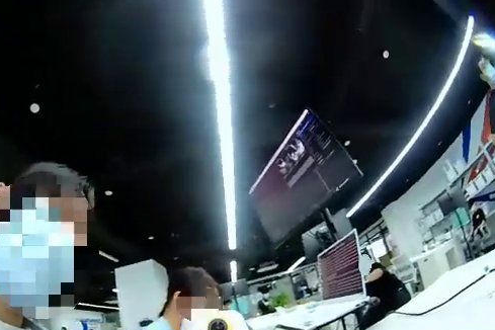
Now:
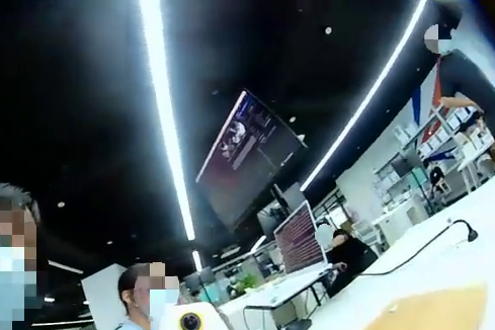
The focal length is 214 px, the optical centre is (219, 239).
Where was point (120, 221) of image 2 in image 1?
[165, 218]
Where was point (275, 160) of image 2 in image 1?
[331, 184]
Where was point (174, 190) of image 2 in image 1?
[223, 196]
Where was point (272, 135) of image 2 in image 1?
[330, 158]
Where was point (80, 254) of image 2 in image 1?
[120, 244]
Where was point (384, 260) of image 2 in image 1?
[418, 301]
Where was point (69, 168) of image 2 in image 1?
[121, 159]
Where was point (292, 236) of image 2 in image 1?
[336, 263]
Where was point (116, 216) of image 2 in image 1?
[162, 213]
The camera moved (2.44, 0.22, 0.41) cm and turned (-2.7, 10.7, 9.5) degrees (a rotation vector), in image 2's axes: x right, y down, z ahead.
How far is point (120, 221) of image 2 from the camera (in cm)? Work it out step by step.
Match in image 1: (165, 218)
Lens distortion: too large to triangulate
Depth by eye ~ 331.5 cm
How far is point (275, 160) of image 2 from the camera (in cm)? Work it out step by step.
Match in image 1: (331, 184)
Lens distortion: too large to triangulate
Depth by eye ~ 73.0 cm
